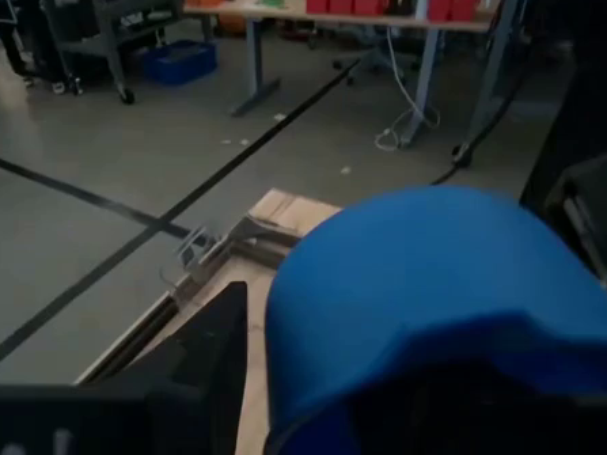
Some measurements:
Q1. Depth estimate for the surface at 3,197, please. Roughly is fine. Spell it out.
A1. two hundred thirty-five centimetres

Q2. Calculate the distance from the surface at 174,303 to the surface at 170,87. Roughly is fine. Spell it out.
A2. three hundred forty-four centimetres

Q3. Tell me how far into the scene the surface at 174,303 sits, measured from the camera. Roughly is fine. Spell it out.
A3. fifty-eight centimetres

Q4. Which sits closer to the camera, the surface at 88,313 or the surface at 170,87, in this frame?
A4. the surface at 88,313

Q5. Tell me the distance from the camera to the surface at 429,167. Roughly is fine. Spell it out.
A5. two hundred fifty-five centimetres

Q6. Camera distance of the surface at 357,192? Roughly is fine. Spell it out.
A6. two hundred thirty-seven centimetres

